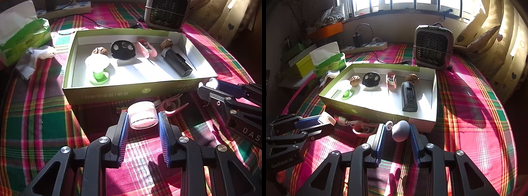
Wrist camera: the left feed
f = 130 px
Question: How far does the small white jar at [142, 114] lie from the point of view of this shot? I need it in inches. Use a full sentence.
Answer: The small white jar at [142, 114] sits 4.3 in from the camera.

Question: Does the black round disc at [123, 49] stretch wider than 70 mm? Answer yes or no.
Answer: no

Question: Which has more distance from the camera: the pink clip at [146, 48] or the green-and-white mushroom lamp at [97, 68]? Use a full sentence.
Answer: Comparing the pink clip at [146, 48] and the green-and-white mushroom lamp at [97, 68], the more distant object is the pink clip.

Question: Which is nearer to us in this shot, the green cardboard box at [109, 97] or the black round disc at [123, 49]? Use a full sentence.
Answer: Out of the green cardboard box at [109, 97] and the black round disc at [123, 49], closest to the camera is the green cardboard box.

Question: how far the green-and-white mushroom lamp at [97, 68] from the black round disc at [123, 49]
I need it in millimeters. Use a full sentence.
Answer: A string stretched from the green-and-white mushroom lamp at [97, 68] to the black round disc at [123, 49] would measure 73 mm.

